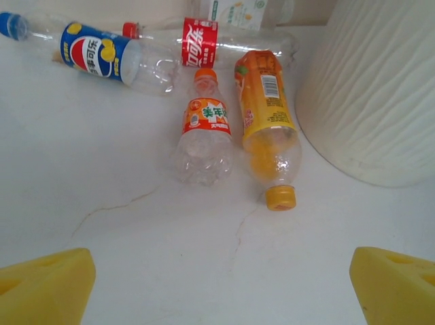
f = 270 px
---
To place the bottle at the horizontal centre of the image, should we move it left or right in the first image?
right
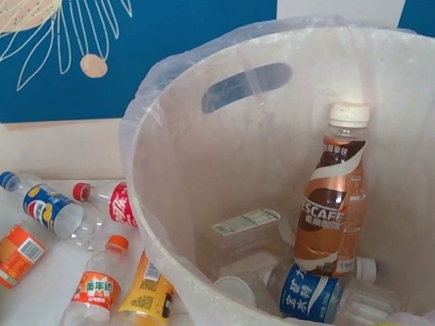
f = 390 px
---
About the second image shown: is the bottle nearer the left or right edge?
right
